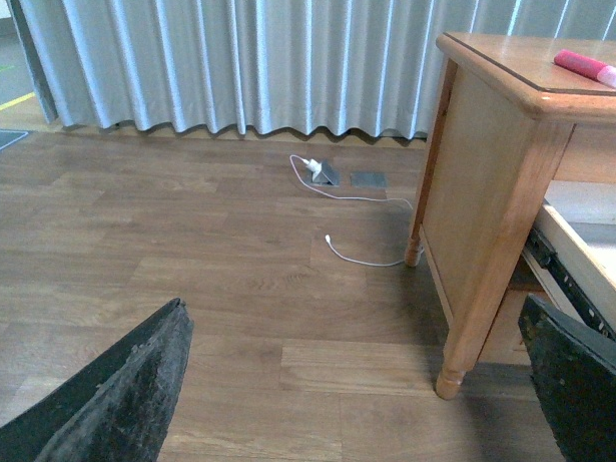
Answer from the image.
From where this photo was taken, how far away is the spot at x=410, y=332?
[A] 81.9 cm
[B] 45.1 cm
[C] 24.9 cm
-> A
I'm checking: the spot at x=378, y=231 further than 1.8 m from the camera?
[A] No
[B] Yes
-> A
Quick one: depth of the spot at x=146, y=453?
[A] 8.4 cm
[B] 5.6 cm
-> A
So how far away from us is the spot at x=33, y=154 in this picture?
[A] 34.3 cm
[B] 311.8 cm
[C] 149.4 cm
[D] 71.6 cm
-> C
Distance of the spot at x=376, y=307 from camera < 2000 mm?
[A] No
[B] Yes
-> B
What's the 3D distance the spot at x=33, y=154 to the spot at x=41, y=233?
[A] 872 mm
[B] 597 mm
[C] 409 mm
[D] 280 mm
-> B
